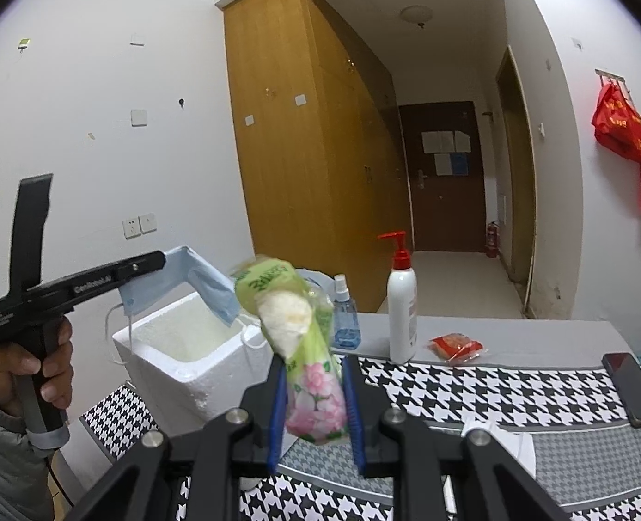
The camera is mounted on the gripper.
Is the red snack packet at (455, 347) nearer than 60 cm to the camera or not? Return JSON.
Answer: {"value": true}
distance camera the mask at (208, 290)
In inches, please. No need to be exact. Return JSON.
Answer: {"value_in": 11}
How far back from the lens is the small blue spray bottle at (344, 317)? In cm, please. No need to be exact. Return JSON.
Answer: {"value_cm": 47}
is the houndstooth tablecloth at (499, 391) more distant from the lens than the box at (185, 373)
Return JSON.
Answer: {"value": true}
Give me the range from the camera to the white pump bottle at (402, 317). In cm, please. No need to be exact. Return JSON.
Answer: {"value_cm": 39}
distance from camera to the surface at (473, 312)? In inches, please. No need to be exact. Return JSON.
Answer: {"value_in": 78}
